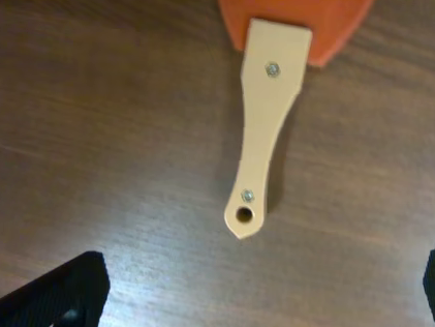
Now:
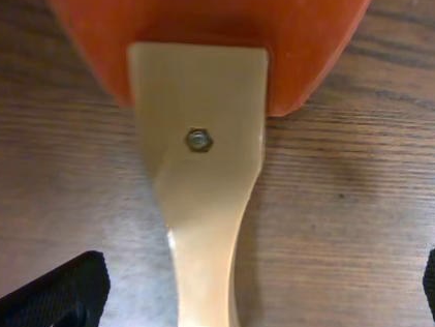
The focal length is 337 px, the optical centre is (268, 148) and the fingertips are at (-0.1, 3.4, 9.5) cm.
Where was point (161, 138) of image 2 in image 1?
[255, 65]
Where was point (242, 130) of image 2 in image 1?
[294, 67]
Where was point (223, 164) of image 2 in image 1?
[282, 83]
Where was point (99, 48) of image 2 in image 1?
[236, 19]
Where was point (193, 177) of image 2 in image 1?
[266, 88]
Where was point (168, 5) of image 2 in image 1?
[271, 5]
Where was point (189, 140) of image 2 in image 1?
[268, 68]
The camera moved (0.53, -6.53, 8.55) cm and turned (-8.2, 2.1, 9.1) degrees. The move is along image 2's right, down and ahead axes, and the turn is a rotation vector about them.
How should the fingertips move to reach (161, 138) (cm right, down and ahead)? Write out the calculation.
Same point in image 1: (255, 65)
Lens distortion: small
With the camera's turn undone = (255, 65) rotated by (8.2, -2.1, -9.1) degrees = (224, 16)
Parallax in y = 16 - 138 = -122 px
Pixels from centre = 16 - 148 = -132 px
Depth = (focal length * move down - pixels from centre * move ahead) / parallax = (337 * (-6.53) - (-132) * 8.55) / (-122) = (-2200.61 - (-1128.6)) / (-122) = -1072.01 / (-122) = 8.8 cm
Right of the camera = (x - centre x) * depth / focal length = (161 - 268) * 8.8 / 337 = -2.8 cm
Down from the camera = (y - centre y) * depth / focal length = (138 - 148) * 8.8 / 337 = -0.3 cm
Offset = (right, down, depth) - fingertips = (-2.8, -0.3, 8.8) - (-0.1, 3.4, 9.5) = (-2.7, -3.7, -0.7) cm
Between the fingers? no
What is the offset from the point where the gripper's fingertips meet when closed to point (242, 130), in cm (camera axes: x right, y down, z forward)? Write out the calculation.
Same point in image 1: (294, 67)
Lens distortion: small
With the camera's turn undone = (294, 67) rotated by (8.2, -2.1, -9.1) degrees = (265, 12)
Parallax in y = 12 - 130 = -118 px
Pixels from centre = 12 - 148 = -136 px
Depth = (focal length * move down - pixels from centre * move ahead) / parallax = (337 * (-6.53) - (-136) * 8.55) / (-118) = (-2200.61 - (-1162.8)) / (-118) = -1037.81 / (-118) = 8.8 cm
Right of the camera = (x - centre x) * depth / focal length = (242 - 268) * 8.8 / 337 = -0.7 cm
Down from the camera = (y - centre y) * depth / focal length = (130 - 148) * 8.8 / 337 = -0.5 cm
Offset = (right, down, depth) - fingertips = (-0.7, -0.5, 8.8) - (-0.1, 3.4, 9.5) = (-0.6, -3.9, -0.7) cm
Between the fingers? no
